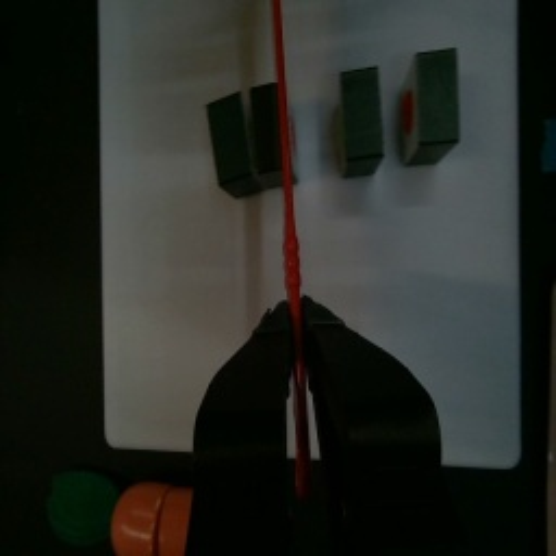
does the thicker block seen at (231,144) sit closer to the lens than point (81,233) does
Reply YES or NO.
YES

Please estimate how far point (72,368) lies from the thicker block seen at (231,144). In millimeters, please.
Just about 171 millimeters.

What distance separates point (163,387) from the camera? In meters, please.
Roughly 0.234 meters.

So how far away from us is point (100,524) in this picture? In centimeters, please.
I'd say 23.0 centimeters.

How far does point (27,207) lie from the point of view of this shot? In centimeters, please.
24.9 centimeters, roughly.

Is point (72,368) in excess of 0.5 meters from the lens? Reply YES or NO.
NO

